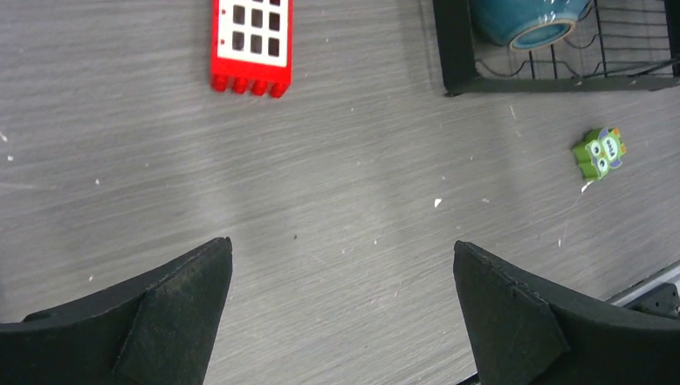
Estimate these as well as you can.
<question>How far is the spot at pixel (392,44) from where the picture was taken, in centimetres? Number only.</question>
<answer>39.1</answer>
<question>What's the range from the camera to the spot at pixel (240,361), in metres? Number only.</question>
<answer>0.317</answer>
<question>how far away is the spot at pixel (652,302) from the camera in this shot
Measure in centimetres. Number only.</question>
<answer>49.6</answer>
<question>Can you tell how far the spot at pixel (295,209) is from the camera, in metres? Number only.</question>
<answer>0.343</answer>
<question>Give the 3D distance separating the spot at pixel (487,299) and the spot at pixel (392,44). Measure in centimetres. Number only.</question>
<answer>33.4</answer>
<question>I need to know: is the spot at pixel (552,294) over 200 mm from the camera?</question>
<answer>no</answer>
